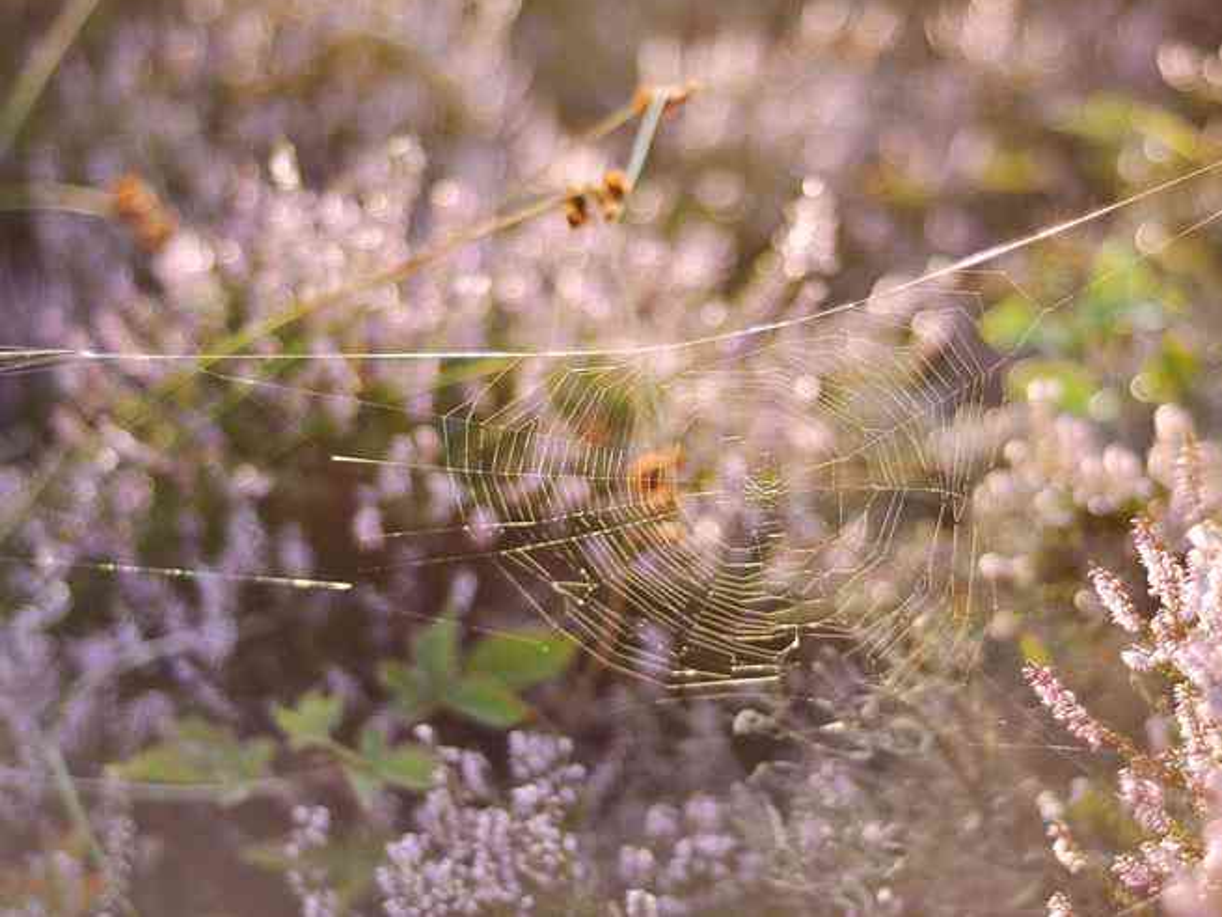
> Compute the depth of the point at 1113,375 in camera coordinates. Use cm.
About 90.0 cm
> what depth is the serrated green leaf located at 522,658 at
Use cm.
About 78.8 cm
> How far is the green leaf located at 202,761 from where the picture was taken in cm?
About 78.7 cm
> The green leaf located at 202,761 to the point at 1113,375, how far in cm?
About 38.6 cm
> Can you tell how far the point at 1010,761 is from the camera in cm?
About 73.4 cm
